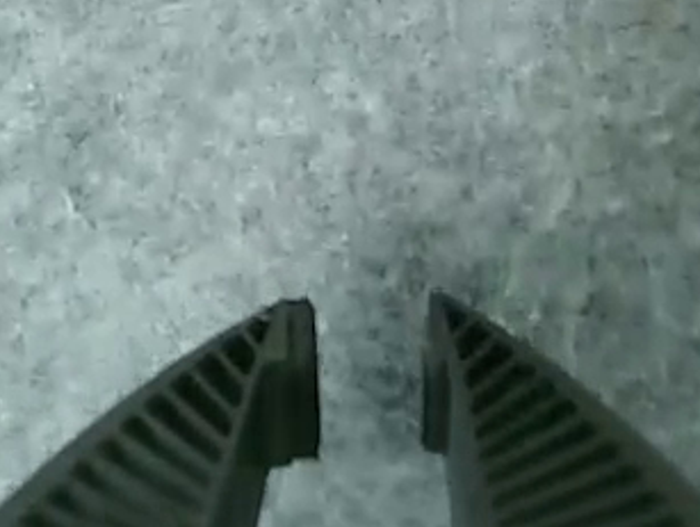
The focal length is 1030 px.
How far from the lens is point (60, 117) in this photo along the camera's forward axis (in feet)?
0.555

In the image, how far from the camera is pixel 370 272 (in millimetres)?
157

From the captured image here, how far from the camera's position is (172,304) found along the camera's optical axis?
0.162m

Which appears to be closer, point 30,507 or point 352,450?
point 30,507

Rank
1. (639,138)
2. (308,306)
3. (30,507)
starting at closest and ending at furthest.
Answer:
(30,507) → (308,306) → (639,138)

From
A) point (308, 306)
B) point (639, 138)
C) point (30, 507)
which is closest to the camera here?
point (30, 507)

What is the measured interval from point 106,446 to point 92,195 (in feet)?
0.227

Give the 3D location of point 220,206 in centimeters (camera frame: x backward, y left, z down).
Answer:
(-16.3, 2.0, -0.9)

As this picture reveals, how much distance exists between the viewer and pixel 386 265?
15.7cm

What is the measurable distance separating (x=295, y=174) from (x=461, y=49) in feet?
0.108

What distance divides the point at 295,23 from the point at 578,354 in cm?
6.8

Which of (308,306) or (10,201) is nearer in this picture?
(308,306)

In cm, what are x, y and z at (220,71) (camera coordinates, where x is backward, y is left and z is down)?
(-16.6, 2.1, -3.1)

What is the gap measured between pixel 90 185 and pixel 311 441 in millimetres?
63

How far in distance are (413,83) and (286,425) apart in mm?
62

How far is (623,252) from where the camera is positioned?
15.2 cm

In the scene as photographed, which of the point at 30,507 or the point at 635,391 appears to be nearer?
the point at 30,507

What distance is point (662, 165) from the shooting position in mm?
152

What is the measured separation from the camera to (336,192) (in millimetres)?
160

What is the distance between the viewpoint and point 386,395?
0.507ft

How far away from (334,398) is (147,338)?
0.031 m

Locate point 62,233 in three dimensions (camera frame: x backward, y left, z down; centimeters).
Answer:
(-16.6, 4.6, -0.5)

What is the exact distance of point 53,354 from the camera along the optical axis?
16.3cm
